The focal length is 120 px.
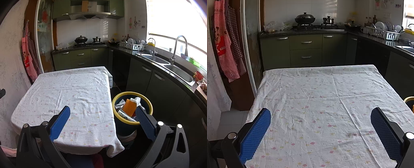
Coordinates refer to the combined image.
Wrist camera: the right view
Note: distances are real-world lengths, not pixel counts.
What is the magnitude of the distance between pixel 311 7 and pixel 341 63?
1.086 meters

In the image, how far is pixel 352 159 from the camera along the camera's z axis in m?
0.237

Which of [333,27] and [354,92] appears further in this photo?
[333,27]

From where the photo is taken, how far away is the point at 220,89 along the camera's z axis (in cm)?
88.7

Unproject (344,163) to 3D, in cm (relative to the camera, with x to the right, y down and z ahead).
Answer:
(7.4, 18.3, 23.1)

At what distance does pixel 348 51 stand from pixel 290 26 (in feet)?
3.262

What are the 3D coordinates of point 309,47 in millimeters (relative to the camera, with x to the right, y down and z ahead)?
(-13, -503, 1645)

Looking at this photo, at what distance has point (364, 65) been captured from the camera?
0.647m

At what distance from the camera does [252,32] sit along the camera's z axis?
1.192 m

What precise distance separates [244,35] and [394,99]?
44.46 inches

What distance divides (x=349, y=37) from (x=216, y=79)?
169.0cm

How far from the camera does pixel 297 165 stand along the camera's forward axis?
0.233 meters

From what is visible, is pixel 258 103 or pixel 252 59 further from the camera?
pixel 252 59

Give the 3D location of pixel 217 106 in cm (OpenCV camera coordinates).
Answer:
(-83.0, 21.4, 86.2)

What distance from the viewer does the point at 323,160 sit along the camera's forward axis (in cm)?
24.5

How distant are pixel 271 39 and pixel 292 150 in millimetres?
1503

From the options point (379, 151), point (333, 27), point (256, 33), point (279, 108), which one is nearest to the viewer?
point (379, 151)

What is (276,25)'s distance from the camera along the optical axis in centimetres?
161.6

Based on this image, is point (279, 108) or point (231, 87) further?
point (231, 87)

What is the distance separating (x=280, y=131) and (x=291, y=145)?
0.057 meters

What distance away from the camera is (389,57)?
3.181 feet

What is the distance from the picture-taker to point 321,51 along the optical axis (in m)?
1.701

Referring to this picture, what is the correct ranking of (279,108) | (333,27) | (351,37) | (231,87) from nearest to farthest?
(279,108), (231,87), (351,37), (333,27)
